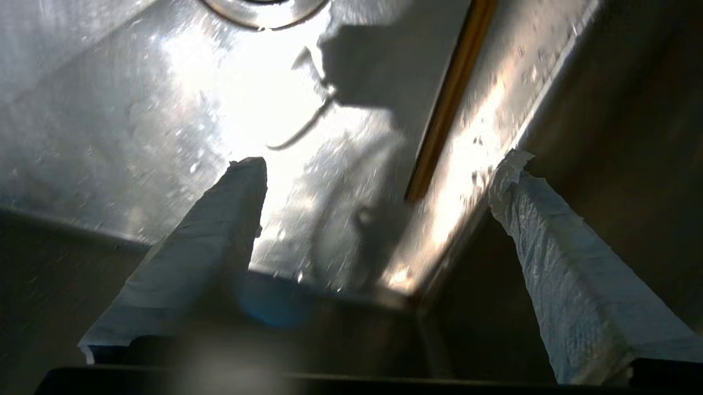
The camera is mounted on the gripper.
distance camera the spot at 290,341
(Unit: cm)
~31.7 centimetres.

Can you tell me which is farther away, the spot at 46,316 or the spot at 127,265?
The spot at 127,265.

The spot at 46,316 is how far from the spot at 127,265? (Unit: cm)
~6.3 centimetres.

